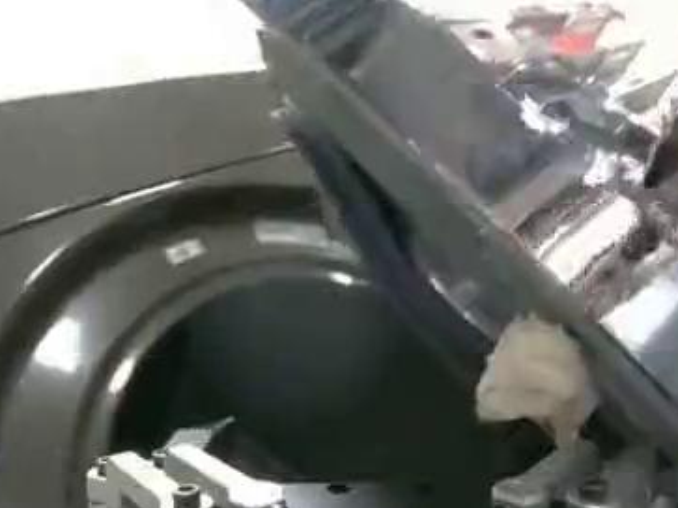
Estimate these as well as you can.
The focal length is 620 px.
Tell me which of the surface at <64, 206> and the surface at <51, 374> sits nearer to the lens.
the surface at <51, 374>
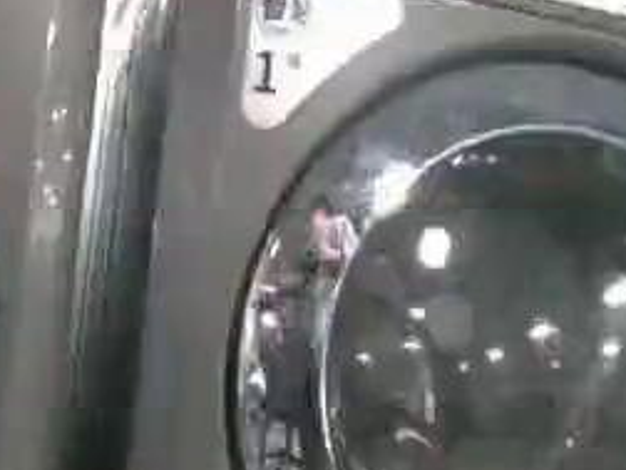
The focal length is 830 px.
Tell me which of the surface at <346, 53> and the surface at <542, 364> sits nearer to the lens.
the surface at <346, 53>
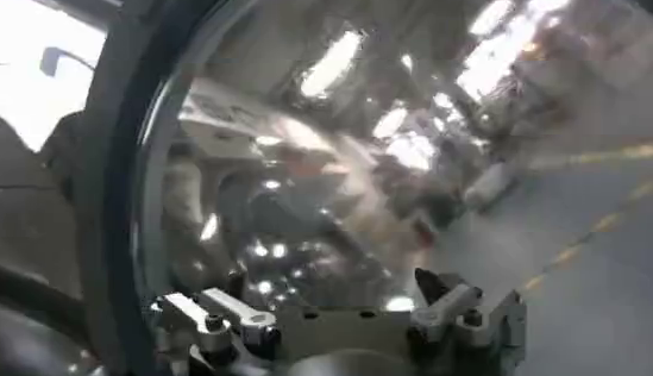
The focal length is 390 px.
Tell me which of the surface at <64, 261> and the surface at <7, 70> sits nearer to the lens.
the surface at <64, 261>
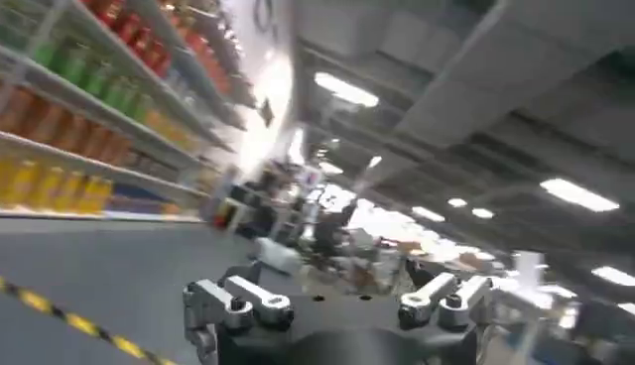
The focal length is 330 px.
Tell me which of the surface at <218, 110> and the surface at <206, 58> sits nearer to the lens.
the surface at <206, 58>
